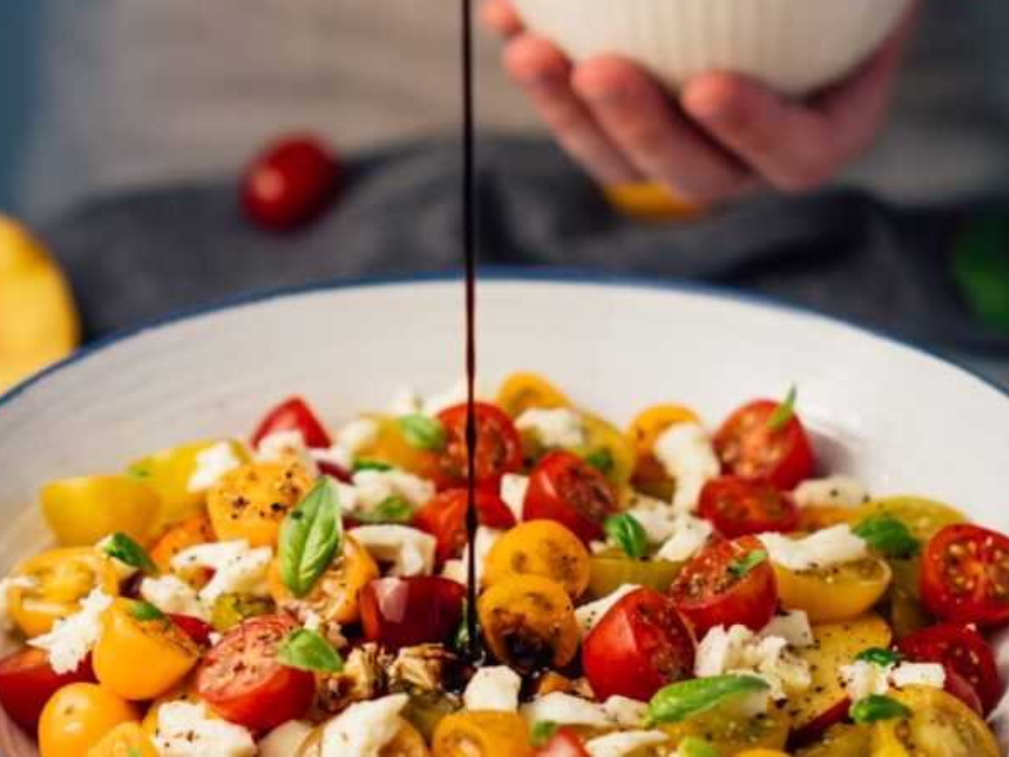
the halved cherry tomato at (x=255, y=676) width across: 1.0 inches
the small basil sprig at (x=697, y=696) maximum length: 1.0 inches
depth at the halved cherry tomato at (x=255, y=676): 23.4 inches
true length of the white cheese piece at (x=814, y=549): 1.0 inches
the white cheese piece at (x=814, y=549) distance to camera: 25.4 inches
